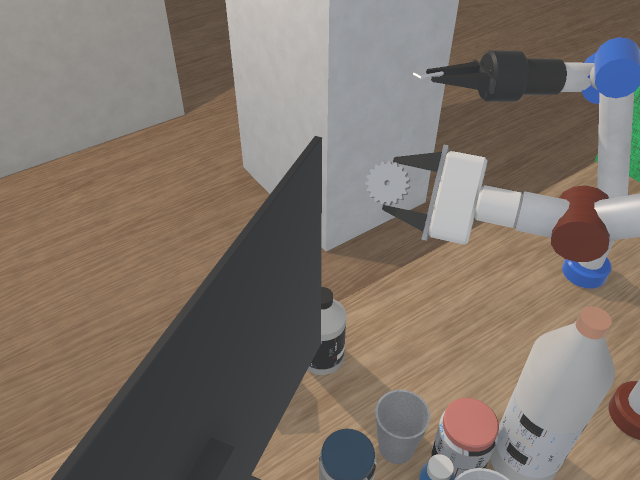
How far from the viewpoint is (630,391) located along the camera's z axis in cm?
86.2

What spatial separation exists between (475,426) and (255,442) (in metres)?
0.273

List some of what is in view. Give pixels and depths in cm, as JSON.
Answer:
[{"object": "cup", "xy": [402, 422], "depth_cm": 83.6}, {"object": "gear", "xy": [393, 188], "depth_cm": 74.6}]

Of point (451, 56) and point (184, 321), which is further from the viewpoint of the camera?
point (451, 56)

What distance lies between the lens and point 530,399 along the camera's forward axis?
682 millimetres

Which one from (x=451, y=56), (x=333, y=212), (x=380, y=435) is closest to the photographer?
(x=380, y=435)

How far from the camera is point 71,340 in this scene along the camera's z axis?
1.824 metres

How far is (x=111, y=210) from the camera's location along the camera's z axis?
224.3 cm

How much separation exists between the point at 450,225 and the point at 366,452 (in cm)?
28.8

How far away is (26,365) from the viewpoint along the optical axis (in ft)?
5.776

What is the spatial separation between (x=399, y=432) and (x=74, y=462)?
570 millimetres

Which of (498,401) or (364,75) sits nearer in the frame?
(498,401)

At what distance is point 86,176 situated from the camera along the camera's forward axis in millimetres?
2386

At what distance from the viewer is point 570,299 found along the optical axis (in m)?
1.028

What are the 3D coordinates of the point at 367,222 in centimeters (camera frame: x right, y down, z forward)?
(16.8, -6.2, 213.1)

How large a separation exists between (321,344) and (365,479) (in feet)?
0.683

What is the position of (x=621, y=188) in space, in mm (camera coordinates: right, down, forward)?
(455, -78, 912)

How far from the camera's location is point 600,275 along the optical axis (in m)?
1.022
